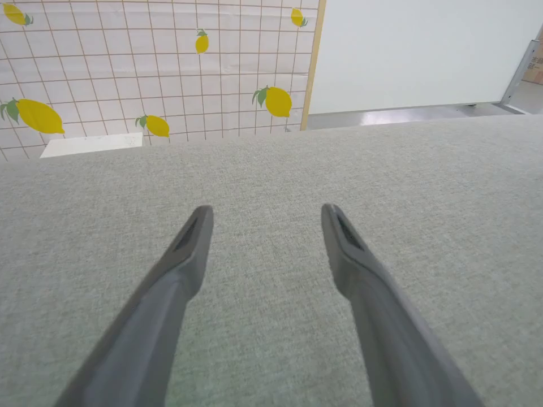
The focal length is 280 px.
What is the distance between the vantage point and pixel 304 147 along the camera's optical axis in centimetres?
24.8

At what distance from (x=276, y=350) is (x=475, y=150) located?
27.4cm

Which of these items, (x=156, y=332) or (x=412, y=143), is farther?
(x=412, y=143)

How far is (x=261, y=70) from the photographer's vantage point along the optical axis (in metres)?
0.703

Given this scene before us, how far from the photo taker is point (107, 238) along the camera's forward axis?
0.144 m

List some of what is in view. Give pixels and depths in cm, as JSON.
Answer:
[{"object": "plain white board", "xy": [422, 50], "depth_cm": 103.2}]

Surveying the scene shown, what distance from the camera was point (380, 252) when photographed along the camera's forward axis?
151 millimetres

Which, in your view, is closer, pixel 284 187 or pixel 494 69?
pixel 284 187

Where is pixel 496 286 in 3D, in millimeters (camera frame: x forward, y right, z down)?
(140, 111, 41)

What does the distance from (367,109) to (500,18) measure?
0.622m

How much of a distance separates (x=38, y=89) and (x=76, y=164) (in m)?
0.559

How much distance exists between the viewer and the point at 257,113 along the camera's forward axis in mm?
780

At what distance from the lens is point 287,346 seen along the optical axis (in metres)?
0.109

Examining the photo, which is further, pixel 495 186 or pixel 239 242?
pixel 495 186

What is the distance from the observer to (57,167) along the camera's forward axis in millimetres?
197

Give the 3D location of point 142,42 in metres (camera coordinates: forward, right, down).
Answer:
(0.576, -0.285, -0.358)

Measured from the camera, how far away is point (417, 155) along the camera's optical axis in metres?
0.250

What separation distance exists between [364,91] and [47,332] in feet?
3.823
